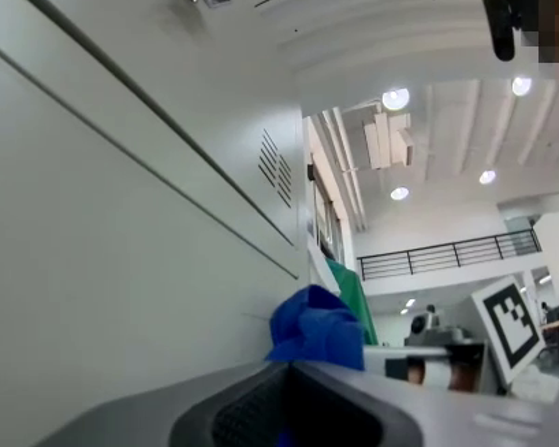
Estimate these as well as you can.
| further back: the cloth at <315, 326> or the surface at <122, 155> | The cloth at <315, 326> |
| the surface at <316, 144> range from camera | 3976 mm |
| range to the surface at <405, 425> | 34 mm |
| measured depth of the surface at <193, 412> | 43 mm |
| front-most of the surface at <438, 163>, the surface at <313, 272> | The surface at <313, 272> |
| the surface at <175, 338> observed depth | 69 mm |
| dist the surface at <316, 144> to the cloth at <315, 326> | 4254 mm |
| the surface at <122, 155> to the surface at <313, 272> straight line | 836 mm |
